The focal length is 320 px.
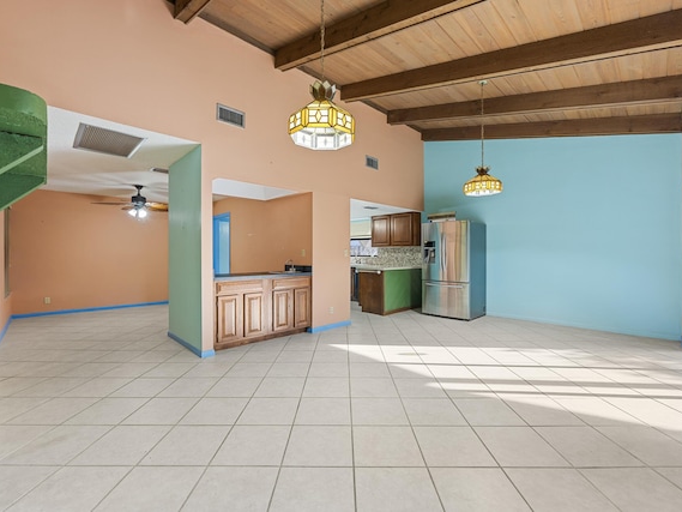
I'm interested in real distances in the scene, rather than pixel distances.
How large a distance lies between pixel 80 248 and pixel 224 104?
5.01 meters

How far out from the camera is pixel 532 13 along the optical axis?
3066mm

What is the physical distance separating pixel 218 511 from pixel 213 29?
14.3 ft

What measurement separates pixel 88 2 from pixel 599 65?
17.8ft

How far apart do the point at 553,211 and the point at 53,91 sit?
21.7 feet

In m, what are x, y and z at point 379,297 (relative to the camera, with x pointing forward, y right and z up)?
(6.13, 0.74, -0.81)

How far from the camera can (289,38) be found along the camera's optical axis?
3.84 m

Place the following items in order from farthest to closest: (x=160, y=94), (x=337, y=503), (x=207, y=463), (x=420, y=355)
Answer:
1. (x=420, y=355)
2. (x=160, y=94)
3. (x=207, y=463)
4. (x=337, y=503)

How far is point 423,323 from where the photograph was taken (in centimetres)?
552

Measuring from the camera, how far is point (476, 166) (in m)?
6.17

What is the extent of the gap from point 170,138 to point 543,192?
574 centimetres

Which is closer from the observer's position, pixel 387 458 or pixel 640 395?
pixel 387 458

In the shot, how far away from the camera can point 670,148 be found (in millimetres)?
4582

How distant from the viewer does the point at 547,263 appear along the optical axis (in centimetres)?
549

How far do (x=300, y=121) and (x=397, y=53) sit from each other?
256 centimetres

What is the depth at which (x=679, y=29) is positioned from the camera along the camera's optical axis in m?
2.84

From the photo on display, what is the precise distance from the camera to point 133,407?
8.13 feet

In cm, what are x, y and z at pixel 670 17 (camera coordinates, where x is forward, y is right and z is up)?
(287, 299, 216)

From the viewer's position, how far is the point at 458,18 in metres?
3.19

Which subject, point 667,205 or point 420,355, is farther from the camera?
point 667,205

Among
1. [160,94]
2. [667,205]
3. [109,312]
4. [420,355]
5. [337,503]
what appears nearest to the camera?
[337,503]

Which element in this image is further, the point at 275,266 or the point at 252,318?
the point at 275,266

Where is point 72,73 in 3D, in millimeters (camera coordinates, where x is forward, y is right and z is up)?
(2680, -2250, 1526)
